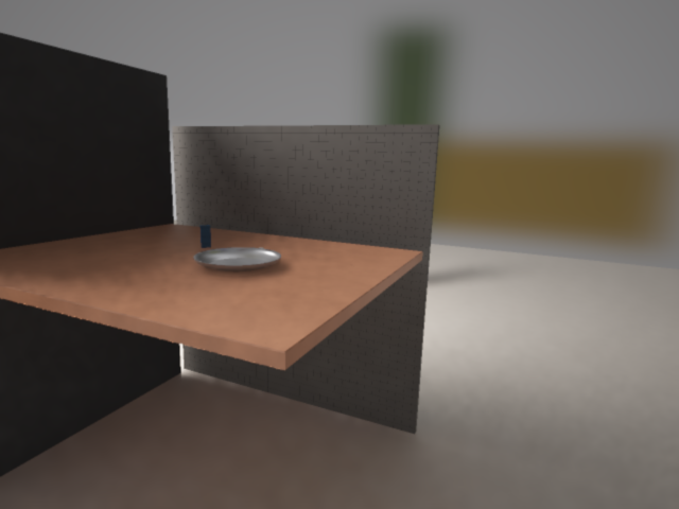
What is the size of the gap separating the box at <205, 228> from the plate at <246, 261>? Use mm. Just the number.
158

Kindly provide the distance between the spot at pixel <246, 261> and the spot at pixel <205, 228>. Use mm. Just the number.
257

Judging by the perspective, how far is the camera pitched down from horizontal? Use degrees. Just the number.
12

